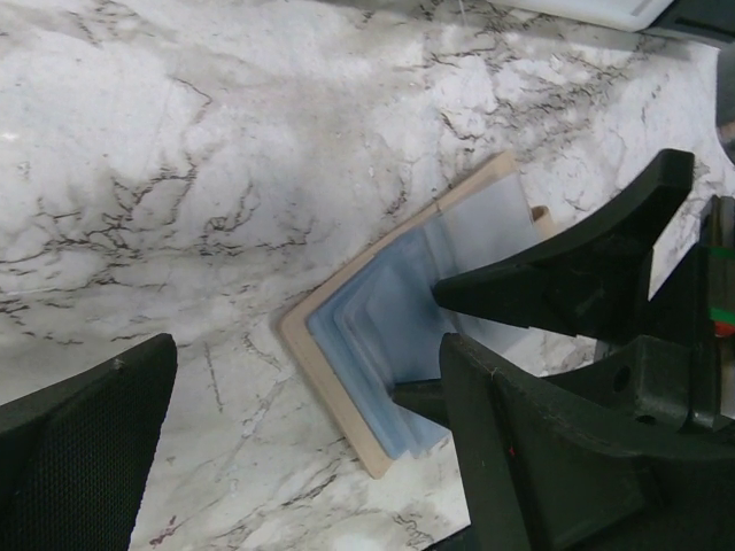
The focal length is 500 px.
Input: 15 centimetres — is the spot at pixel <418, 278> closer than that to the camera?
1: Yes
2: No
Output: 2: No
Input: Tell me the distance from the viewpoint to the spot at pixel <551, 281>.
1: 39.6 centimetres
2: 22.0 centimetres
3: 128.9 centimetres
4: 71.4 centimetres
Output: 2: 22.0 centimetres
Input: Is the spot at pixel <237, 435> at a shallower depth than the spot at pixel <22, 125>?
1: No
2: Yes
Output: 1: No
